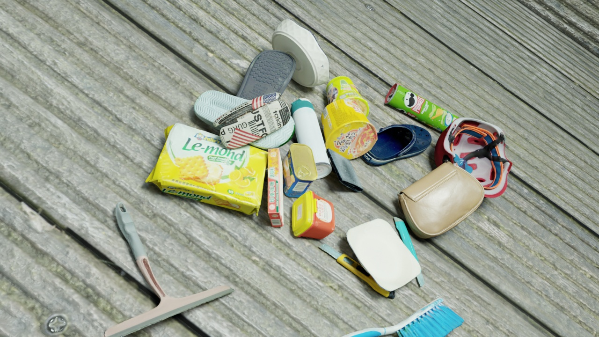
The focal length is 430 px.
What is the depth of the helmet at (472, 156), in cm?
123.3
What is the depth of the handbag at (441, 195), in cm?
109.5
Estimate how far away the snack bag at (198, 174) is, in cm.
91.8
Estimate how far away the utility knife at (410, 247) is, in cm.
104.1
